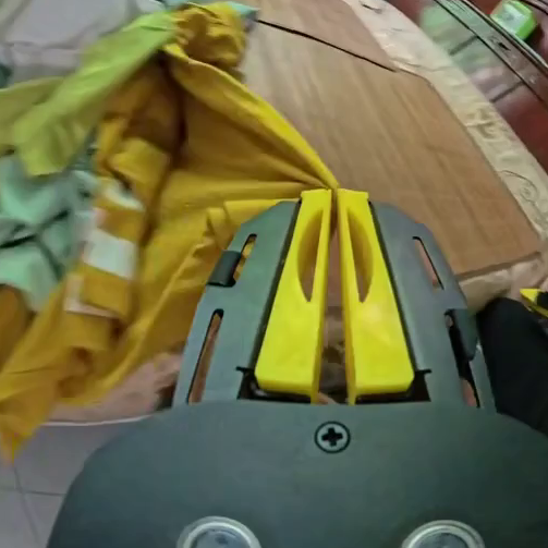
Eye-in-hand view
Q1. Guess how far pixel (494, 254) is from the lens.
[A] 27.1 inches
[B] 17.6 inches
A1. [A] 27.1 inches

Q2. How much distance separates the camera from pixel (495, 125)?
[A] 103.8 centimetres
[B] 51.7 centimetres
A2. [A] 103.8 centimetres

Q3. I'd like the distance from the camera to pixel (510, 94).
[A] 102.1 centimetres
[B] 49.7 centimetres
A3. [A] 102.1 centimetres

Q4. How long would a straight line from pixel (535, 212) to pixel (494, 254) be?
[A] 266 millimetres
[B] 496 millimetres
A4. [B] 496 millimetres

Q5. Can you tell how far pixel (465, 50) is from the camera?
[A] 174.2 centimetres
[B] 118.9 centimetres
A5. [B] 118.9 centimetres

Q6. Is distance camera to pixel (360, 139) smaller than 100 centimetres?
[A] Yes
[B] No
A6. [A] Yes

